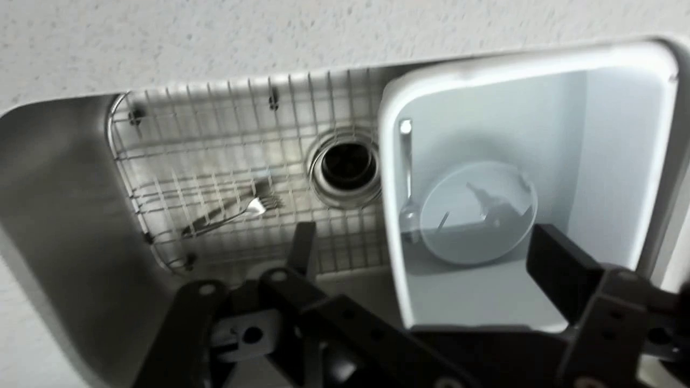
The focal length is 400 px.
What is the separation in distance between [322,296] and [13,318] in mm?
464

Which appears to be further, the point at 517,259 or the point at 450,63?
the point at 517,259

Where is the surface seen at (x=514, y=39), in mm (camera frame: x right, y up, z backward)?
(140, 131, -332)

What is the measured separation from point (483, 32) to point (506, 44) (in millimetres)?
24

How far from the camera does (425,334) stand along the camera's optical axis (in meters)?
0.094

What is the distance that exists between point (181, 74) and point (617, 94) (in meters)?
0.473

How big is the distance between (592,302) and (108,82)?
1.141ft

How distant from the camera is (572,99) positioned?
0.536 metres

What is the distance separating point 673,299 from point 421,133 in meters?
0.472

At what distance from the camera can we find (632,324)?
0.291ft

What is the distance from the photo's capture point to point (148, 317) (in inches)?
23.94

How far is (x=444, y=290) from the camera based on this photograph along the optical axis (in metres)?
0.612

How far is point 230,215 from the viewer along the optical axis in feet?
2.110

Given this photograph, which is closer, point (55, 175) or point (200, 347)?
point (200, 347)

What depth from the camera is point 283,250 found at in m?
0.686

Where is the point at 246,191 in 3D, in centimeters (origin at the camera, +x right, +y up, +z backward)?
(-16.2, 0.6, -62.8)

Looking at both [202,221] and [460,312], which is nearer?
[460,312]

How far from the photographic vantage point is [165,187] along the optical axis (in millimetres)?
608

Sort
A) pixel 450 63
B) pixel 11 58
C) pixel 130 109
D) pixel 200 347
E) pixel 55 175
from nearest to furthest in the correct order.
pixel 200 347 → pixel 11 58 → pixel 450 63 → pixel 55 175 → pixel 130 109

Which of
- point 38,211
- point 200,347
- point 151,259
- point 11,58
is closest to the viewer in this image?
point 200,347

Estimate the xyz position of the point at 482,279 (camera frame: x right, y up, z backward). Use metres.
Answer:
(0.211, -0.133, -0.622)

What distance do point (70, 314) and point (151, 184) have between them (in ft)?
0.703

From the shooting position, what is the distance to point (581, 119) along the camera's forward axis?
1.770 feet
